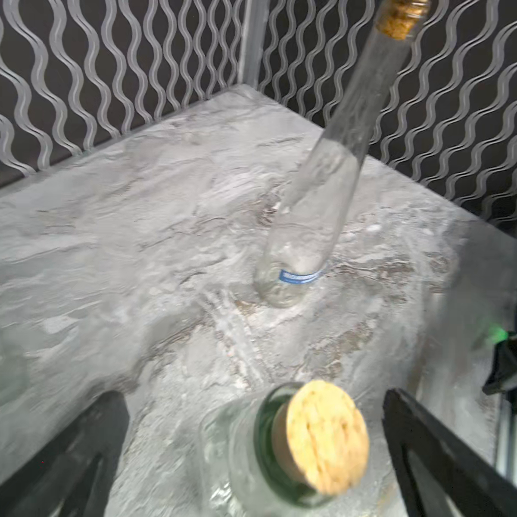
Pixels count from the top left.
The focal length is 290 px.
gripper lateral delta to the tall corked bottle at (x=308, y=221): 1.9 in to the right
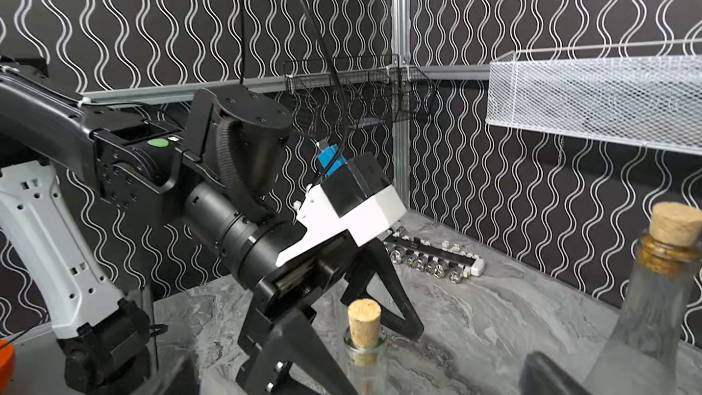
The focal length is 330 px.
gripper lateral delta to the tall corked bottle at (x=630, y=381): 6.9 in to the right
